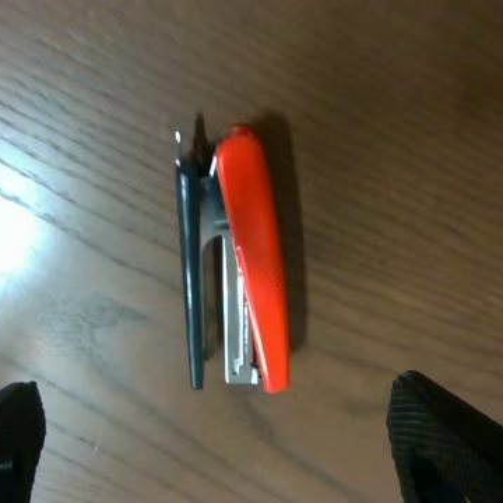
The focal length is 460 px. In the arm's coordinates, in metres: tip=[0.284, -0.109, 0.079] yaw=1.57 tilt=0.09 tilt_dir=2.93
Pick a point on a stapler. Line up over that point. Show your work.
Stapler: at (248, 259)
Spot straight below the gripper: (206, 273)
Offset right in the image ≈ 0.015 m
Offset up in the image ≈ 0.009 m
Image right, in the arm's axes = (cos(yaw), sin(yaw)) = (cos(1.57), sin(1.57)) = (0.001, 1.000)
Image up, in the arm's axes = (-sin(yaw), cos(yaw)) = (-1.000, 0.001)
Move = offset right × image right + offset up × image up = 0.015 × (0.001, 1.000) + 0.009 × (-1.000, 0.001) = (-0.009, 0.015) m
Target = tip + move = (0.284, -0.109) + (-0.009, 0.015) = (0.275, -0.094) m
Length of the move = √((-0.009)² + 0.015²) = 0.017 m
Lined up before the move (within 0.02 m)? 0.017 < 0.02, so yes
